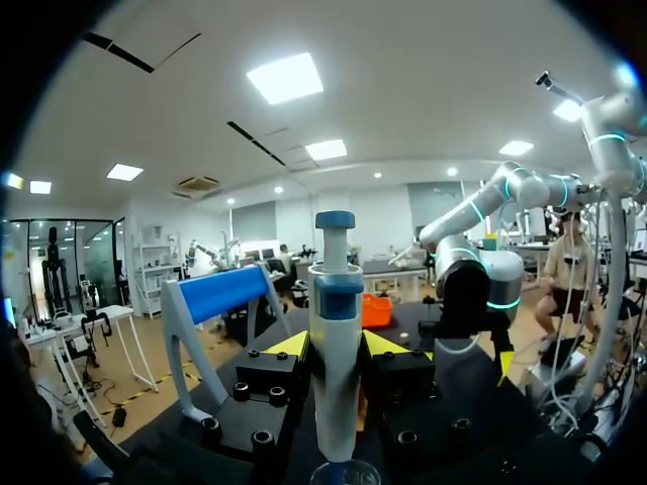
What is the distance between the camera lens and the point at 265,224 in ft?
19.262

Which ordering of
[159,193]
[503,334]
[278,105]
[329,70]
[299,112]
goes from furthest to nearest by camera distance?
[159,193] > [299,112] > [278,105] > [329,70] > [503,334]

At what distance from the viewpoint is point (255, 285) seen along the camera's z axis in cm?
45.3

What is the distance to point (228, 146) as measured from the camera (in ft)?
8.334

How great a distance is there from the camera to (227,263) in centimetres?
295.6

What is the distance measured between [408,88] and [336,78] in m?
0.805

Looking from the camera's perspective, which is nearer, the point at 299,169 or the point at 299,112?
the point at 299,112

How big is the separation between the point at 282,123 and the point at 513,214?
6.461 meters

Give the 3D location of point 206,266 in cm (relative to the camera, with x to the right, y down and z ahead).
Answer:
(-326.1, 33.8, 483.4)

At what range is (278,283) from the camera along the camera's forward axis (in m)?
4.910

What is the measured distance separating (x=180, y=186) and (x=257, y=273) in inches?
174.84

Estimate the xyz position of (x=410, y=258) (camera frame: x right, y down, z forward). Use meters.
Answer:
(0.918, 0.060, 2.444)

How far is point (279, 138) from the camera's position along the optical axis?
269.9cm

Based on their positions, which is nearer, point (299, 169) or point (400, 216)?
point (299, 169)

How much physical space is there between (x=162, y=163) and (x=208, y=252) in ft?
5.524

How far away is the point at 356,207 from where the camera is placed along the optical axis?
5.539m

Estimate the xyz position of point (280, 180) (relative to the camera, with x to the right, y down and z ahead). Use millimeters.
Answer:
(-1122, -1539, 4267)

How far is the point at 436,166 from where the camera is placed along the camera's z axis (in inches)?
157.20

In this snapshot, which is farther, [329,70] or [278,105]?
[278,105]

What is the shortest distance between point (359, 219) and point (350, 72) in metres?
4.172

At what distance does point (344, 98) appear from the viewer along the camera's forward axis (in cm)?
193.8

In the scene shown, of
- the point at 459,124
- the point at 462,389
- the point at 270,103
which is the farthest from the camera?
the point at 459,124

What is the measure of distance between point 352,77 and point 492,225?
5559 mm
